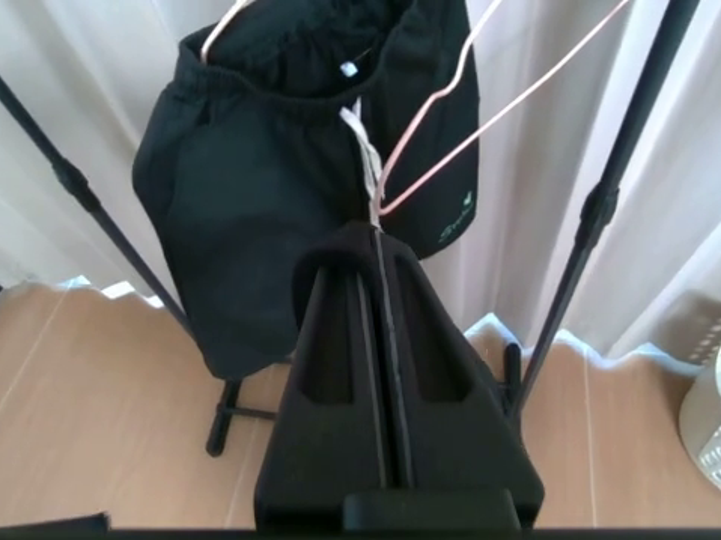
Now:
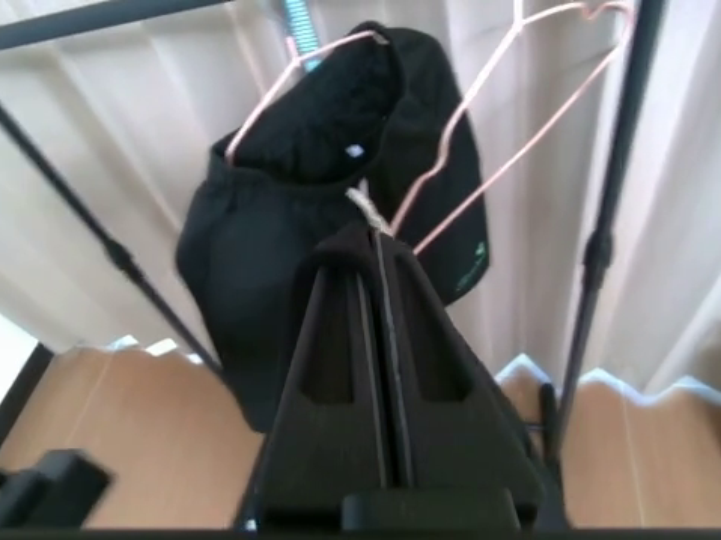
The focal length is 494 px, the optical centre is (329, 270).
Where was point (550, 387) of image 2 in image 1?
[516, 347]
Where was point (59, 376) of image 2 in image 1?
[7, 311]
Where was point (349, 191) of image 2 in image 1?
[343, 112]
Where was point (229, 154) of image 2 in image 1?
[204, 51]
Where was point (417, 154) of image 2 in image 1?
[419, 80]
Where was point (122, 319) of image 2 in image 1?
[75, 258]
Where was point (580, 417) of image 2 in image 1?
[542, 378]
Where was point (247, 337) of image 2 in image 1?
[214, 274]
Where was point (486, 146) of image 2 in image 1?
[487, 85]
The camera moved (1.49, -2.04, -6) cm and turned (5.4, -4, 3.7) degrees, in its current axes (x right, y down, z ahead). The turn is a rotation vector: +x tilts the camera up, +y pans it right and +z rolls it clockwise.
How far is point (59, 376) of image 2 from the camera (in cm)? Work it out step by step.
In image 1: (7, 311)
Lens distortion: small
Without the rotation = (7, 311) rotated by (-5.4, 4, -3.7) degrees = (55, 375)
Shift in x = 55 − 59 = -4 px, too small to triangulate
Depth ≈ 187.5 cm
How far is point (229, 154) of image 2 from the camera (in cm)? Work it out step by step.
In image 1: (204, 51)
Lens distortion: small
Without the rotation = (204, 51) rotated by (-5.4, 4, -3.7) degrees = (232, 114)
Shift in y = 114 − 154 = -40 px
Pixels from centre = 114 − 270 = -156 px
Depth = (focal length × move down − pixels from centre × move ahead) / shift = (494 × (-2.04) − (-156) × (-6)) / (-40) = (-1007.76 − 936) / (-40) = -1943.76 / (-40) = 48.6 cm
